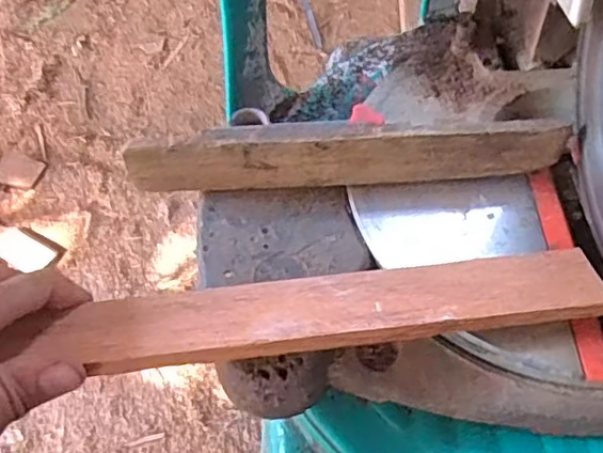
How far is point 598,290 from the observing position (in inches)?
10.85

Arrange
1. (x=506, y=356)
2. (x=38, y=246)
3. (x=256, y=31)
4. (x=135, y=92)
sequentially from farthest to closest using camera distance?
(x=135, y=92) > (x=38, y=246) > (x=256, y=31) > (x=506, y=356)

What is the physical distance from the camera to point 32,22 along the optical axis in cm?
127.4

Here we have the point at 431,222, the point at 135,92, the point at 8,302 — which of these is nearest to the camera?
the point at 8,302

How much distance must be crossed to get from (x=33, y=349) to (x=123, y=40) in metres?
1.098

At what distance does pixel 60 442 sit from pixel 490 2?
68.4 cm

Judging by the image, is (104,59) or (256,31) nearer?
(256,31)

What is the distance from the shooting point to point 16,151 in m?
1.078

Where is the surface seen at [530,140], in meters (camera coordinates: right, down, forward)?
(0.112, -0.042, 0.309)

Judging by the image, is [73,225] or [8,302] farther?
[73,225]

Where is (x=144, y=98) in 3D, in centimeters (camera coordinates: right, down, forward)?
(-28.4, -23.1, 115.0)

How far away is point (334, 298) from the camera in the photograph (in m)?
0.277

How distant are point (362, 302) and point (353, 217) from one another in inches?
2.46

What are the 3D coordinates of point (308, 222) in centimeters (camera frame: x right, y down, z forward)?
(0.4, -0.2, 32.1)

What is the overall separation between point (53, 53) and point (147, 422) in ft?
2.566

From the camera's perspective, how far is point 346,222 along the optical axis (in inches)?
12.68

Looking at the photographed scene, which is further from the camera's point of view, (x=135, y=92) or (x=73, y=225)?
(x=135, y=92)

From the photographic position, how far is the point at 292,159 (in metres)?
0.316

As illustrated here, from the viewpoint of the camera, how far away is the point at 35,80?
1.178 m

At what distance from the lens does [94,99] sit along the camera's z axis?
1.150 m

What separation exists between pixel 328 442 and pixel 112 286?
0.648 metres

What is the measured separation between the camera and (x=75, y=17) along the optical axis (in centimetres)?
128.2

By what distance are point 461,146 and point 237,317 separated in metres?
0.138
